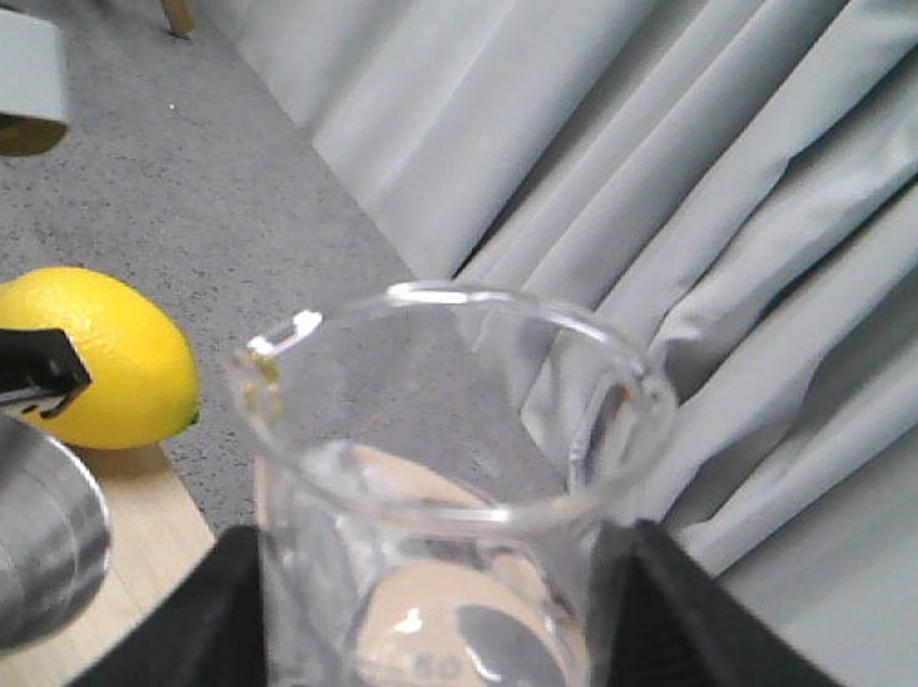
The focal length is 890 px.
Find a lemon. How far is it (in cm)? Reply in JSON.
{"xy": [139, 401], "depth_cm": 33.9}
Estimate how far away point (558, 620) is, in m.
0.099
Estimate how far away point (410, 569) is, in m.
0.093
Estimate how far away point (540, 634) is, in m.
0.099
